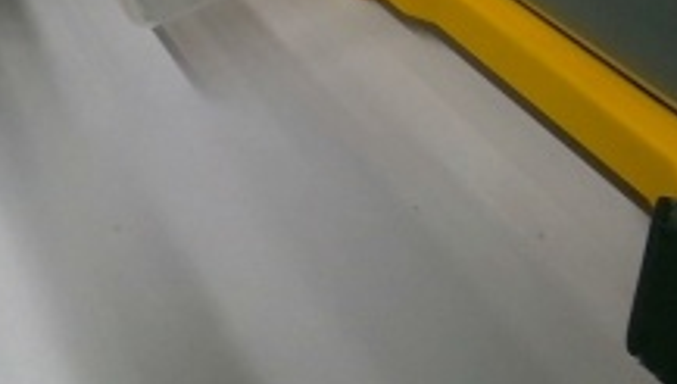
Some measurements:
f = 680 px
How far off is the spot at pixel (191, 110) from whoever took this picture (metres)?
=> 0.197 m
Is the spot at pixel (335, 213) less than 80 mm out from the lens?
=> no
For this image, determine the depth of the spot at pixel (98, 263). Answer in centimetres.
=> 16.6 cm
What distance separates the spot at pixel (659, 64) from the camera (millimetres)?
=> 160 mm
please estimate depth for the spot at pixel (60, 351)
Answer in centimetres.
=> 15.2 cm
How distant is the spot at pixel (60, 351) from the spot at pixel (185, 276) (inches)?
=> 1.3 in
